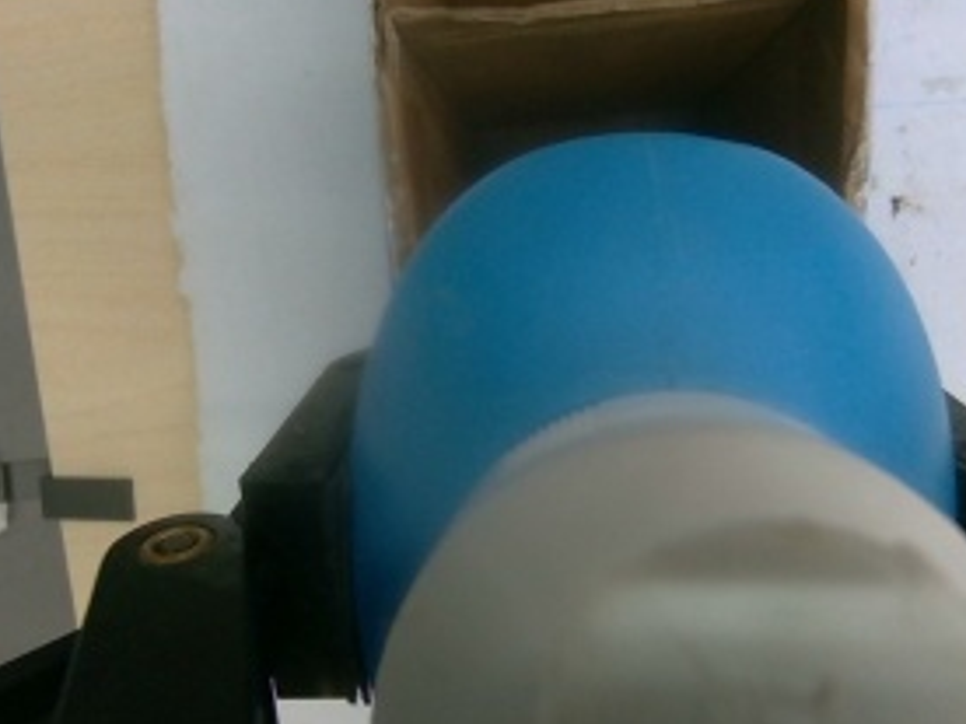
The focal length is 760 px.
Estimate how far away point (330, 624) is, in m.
0.09
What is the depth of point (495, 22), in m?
0.16
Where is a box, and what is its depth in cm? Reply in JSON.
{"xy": [544, 50], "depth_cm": 18.1}
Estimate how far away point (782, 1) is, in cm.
16.1
